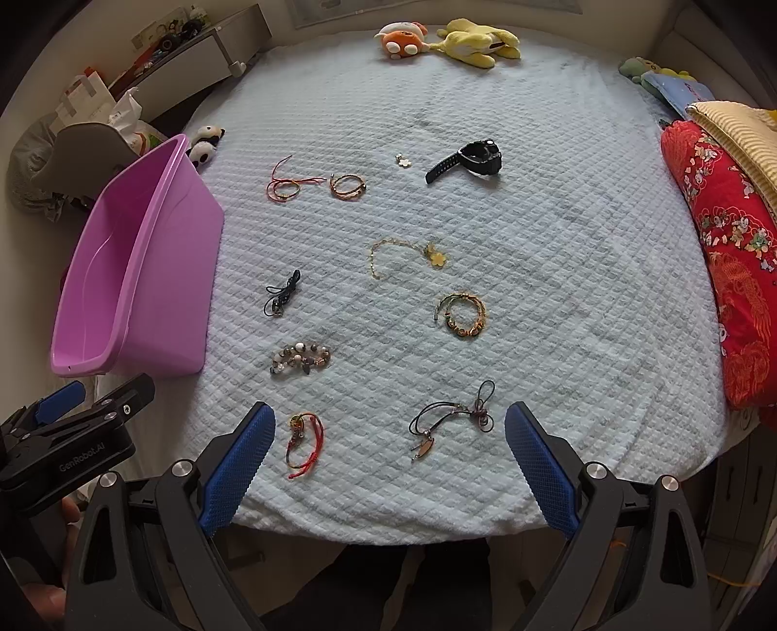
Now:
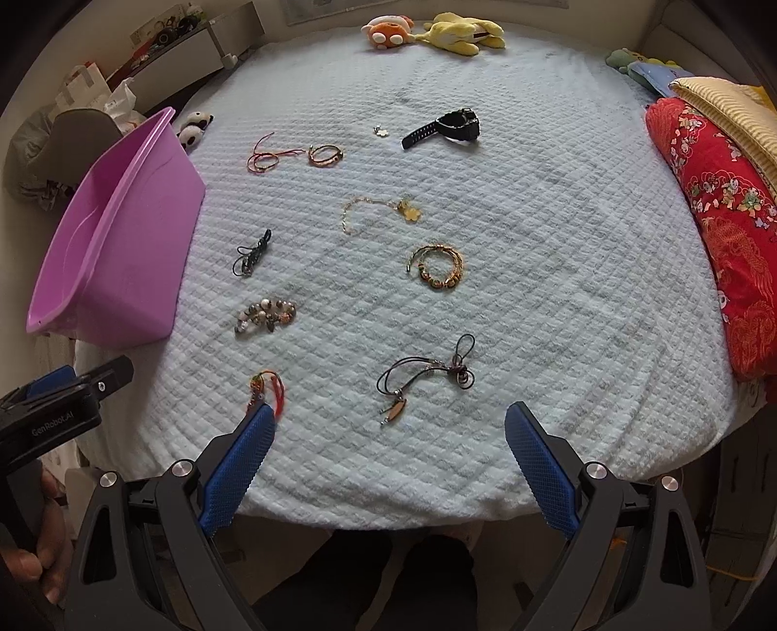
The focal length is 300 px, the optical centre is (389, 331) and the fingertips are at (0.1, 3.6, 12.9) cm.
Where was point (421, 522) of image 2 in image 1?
[444, 538]
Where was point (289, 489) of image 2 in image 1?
[330, 515]
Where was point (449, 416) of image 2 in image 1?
[470, 452]
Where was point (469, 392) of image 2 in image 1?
[489, 433]
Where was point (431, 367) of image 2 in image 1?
[456, 410]
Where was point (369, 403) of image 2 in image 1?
[401, 442]
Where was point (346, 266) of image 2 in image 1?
[377, 312]
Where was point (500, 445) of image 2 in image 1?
[513, 475]
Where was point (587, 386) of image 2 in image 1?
[590, 423]
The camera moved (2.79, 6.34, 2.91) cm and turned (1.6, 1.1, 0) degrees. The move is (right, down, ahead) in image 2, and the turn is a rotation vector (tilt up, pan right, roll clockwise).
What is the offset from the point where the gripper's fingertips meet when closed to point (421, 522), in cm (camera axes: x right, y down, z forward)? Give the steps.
Same point in image 1: (444, 538)
Lens distortion: too large to triangulate
Depth by eye ≈ 25.5 cm
Right of the camera ≈ 3.2 cm
Down from the camera ≈ 19.1 cm
From the fingertips = (right, down, depth) - fingertips = (3.2, 19.1, 25.5) - (0.1, 3.6, 12.9) = (3.1, 15.5, 12.6) cm
Between the fingers? no
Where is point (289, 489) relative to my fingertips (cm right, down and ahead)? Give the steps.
Same point in image 1: (330, 515)
Lens distortion: too large to triangulate
Depth by eye ≈ 27.1 cm
Right of the camera ≈ -10.5 cm
Down from the camera ≈ 16.7 cm
From the fingertips = (right, down, depth) - fingertips = (-10.5, 16.7, 27.1) - (0.1, 3.6, 12.9) = (-10.6, 13.1, 14.2) cm
Between the fingers? no
